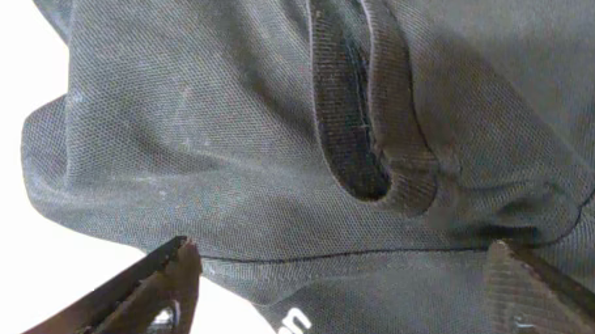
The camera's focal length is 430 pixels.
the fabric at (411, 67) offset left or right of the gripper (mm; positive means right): +19
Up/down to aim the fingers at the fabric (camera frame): up
